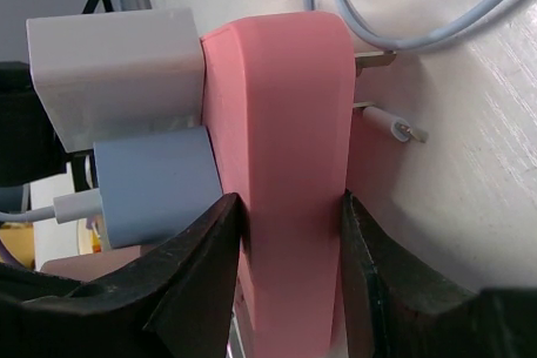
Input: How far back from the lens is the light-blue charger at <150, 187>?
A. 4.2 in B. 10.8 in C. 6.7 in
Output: C.
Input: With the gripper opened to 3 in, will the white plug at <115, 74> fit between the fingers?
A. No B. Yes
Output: B.
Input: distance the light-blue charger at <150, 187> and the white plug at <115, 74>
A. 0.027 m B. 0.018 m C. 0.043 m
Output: C.
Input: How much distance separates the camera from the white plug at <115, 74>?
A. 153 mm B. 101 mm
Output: A.
